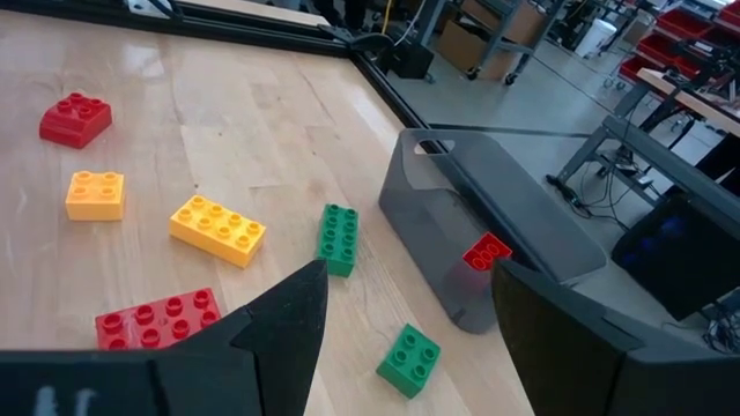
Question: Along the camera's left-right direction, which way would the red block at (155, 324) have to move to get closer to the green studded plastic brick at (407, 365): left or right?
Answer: Right.

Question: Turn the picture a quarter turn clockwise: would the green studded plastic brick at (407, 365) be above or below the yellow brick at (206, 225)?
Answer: Below.

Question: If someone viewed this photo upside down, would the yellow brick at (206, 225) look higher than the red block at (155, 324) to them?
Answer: No.

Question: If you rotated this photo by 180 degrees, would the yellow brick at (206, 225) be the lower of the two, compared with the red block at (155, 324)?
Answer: Yes.

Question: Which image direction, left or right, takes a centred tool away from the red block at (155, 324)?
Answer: Right.

